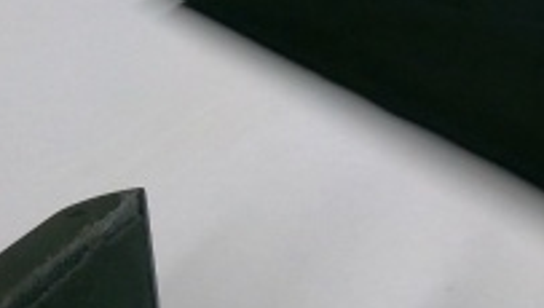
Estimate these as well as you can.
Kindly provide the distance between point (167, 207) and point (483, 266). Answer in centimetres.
About 12.3 cm.
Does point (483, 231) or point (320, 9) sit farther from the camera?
Point (320, 9).
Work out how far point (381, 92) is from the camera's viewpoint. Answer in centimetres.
About 27.4 cm.
